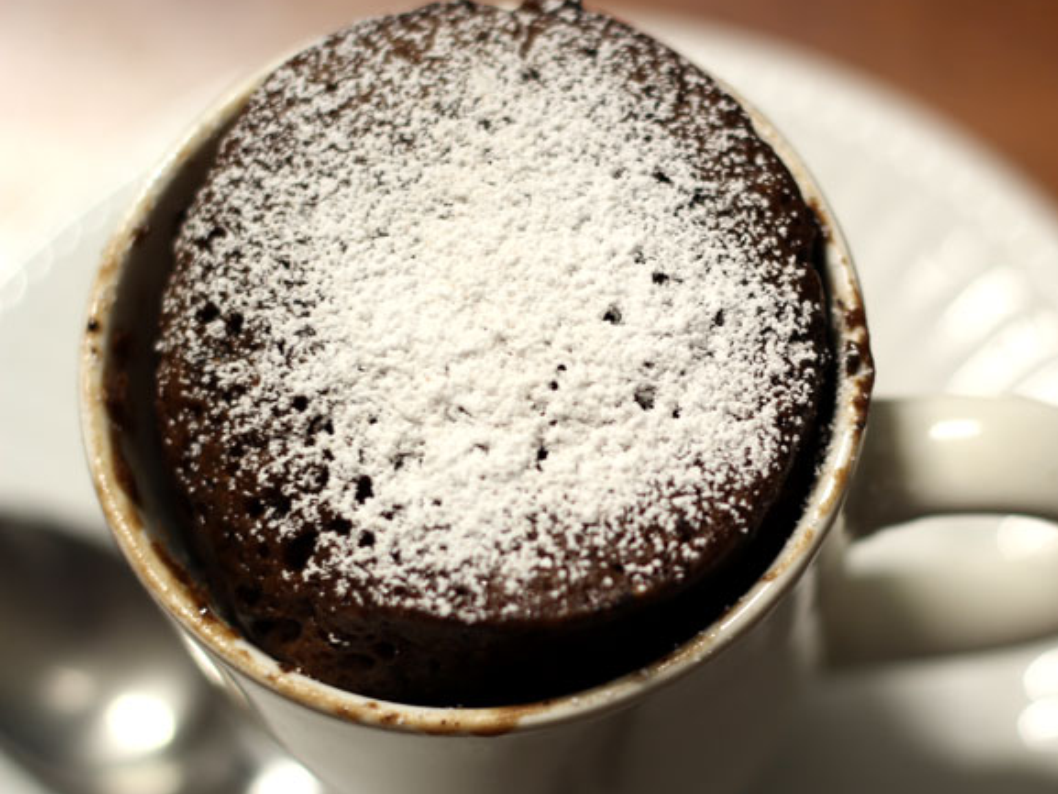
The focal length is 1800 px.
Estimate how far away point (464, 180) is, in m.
0.194
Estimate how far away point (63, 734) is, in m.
0.240
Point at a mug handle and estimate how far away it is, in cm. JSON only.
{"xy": [994, 485], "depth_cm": 19.7}
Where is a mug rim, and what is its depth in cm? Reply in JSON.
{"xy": [464, 717], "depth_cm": 17.7}
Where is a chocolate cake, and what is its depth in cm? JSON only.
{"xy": [486, 356], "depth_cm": 18.6}
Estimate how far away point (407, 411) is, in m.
0.184
